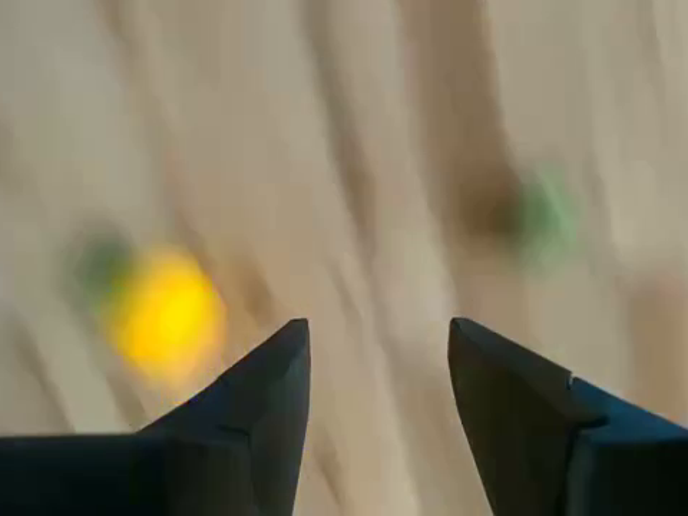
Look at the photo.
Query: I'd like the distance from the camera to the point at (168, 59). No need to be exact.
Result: 0.25 m, roughly.
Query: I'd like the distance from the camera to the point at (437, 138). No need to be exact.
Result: 0.24 m, roughly.
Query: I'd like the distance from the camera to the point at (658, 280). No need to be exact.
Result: 0.24 m, roughly.
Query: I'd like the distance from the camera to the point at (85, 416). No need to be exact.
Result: 0.31 m, roughly.
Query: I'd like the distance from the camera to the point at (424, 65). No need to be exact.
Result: 0.23 m, roughly.
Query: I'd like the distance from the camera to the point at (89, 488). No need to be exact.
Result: 0.04 m, roughly.
